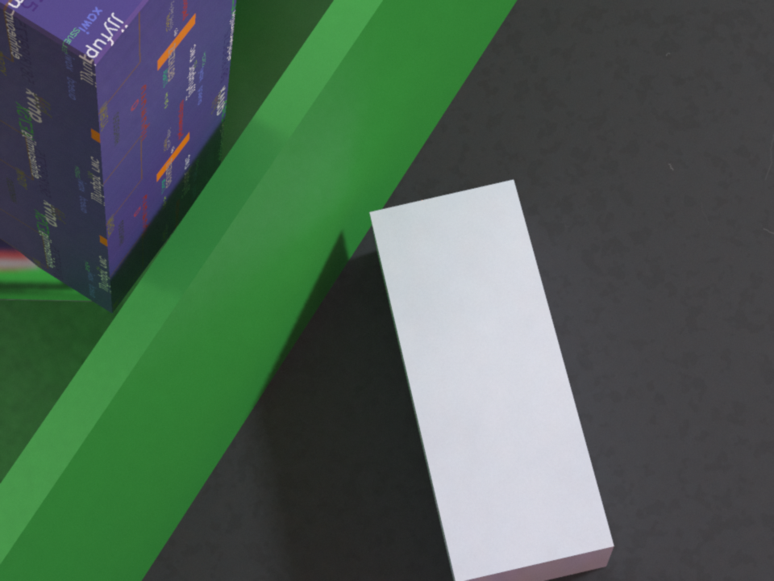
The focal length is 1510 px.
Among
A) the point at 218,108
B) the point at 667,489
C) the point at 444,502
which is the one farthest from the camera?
the point at 667,489

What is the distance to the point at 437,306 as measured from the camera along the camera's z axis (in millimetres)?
502

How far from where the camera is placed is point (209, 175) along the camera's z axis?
1.549ft

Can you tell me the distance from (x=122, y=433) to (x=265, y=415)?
0.11m

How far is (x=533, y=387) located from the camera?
0.49 meters

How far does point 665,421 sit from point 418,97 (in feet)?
0.46

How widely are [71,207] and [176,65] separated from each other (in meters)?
0.05

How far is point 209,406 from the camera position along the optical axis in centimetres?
48.5

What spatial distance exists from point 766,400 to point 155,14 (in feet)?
0.91

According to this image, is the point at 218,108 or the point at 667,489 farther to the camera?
the point at 667,489

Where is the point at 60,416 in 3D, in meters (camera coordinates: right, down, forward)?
(-0.088, 0.034, 0.407)

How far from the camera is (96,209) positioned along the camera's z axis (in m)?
0.39

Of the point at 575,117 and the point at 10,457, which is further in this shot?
the point at 575,117

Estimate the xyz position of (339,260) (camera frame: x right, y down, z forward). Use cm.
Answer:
(-1.7, -1.1, 53.7)

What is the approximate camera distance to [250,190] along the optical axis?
427mm

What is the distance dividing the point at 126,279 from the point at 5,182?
0.05 metres

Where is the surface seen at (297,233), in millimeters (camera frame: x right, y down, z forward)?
(-28, -18, 480)

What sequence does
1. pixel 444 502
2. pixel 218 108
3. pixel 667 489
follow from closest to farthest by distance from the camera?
pixel 218 108 → pixel 444 502 → pixel 667 489

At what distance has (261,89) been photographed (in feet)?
1.87

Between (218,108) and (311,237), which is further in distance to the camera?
(311,237)

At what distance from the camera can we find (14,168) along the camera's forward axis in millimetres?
398

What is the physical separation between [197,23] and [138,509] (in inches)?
6.74

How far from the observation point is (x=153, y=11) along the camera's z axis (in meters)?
0.33
